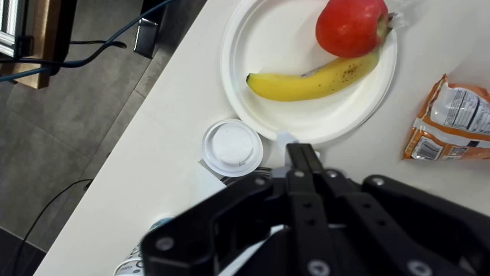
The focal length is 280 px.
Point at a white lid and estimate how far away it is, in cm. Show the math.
Location: (232, 143)
Endpoints: (207, 130), (256, 167)
Apparent size = sqrt((256 - 207)^2 + (167 - 130)^2) = 61 px
True size ≈ 9.4 cm
Distance from the camera = focal length * true size / apparent size = 280 * 9.4 / 61 = 43.1 cm
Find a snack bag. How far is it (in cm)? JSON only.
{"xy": [449, 133], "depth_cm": 35.6}
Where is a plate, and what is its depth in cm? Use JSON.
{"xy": [269, 45], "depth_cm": 37.4}
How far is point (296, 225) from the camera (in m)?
0.088
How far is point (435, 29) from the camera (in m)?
0.359
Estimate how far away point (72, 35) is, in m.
1.265
